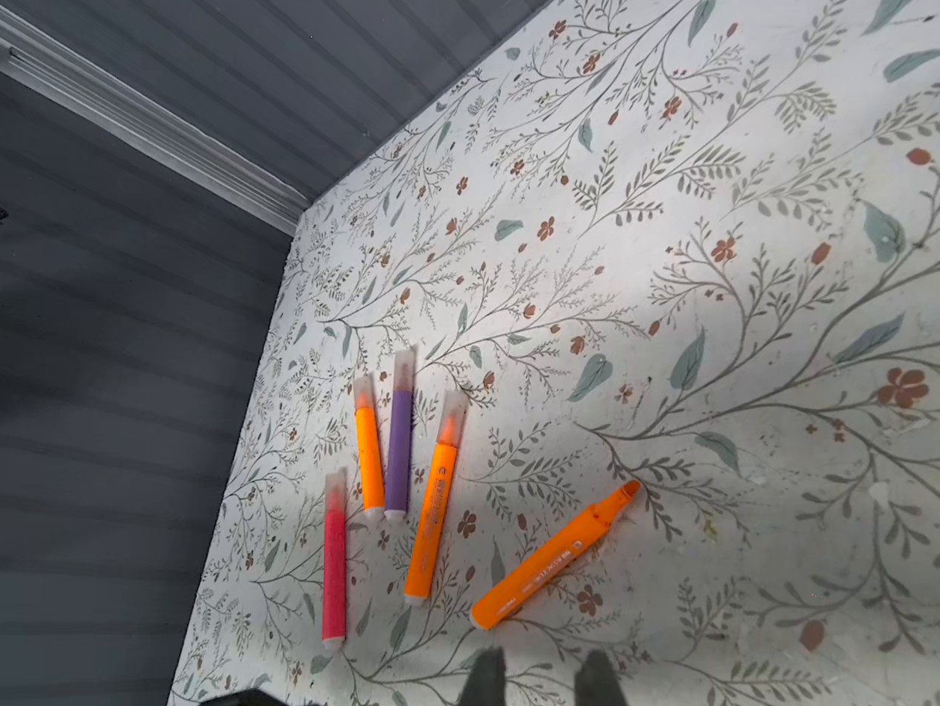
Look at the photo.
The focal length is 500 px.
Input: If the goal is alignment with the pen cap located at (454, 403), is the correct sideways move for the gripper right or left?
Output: left
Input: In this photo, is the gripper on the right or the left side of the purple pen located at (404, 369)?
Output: right
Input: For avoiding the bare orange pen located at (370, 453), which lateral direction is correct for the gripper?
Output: right
